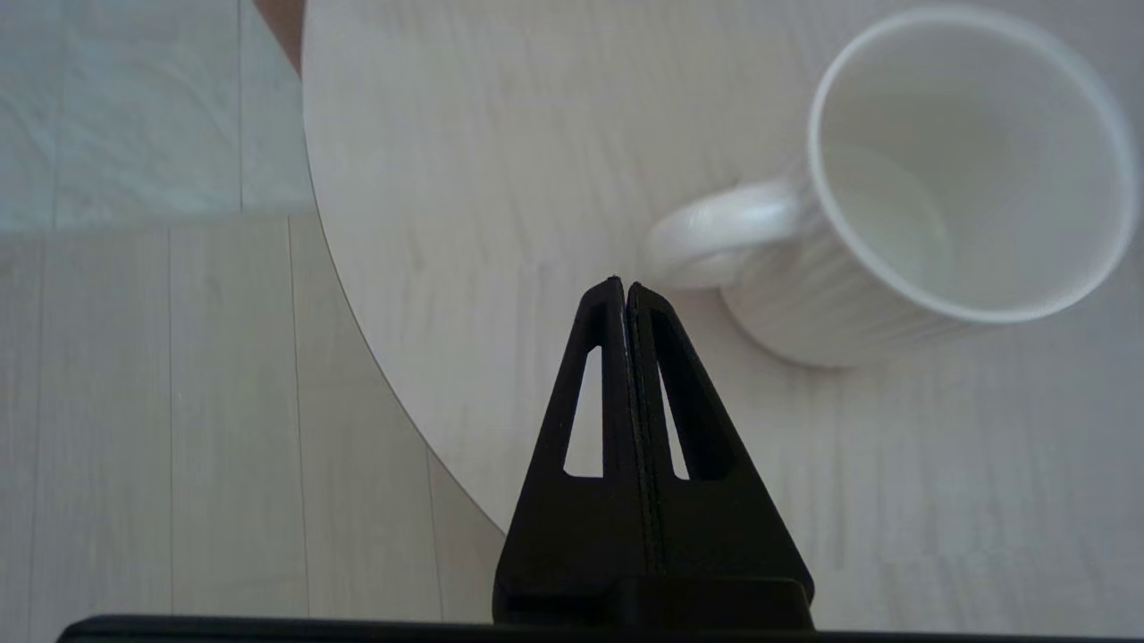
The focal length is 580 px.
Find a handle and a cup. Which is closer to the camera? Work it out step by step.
Handle: at (740, 220), depth ≈ 16.0 cm
Cup: at (943, 229), depth ≈ 20.7 cm
Comparison: 16.0 < 20.7
Closer to the camera: handle
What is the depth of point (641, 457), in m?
0.087
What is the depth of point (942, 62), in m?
0.170
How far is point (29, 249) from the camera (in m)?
0.895
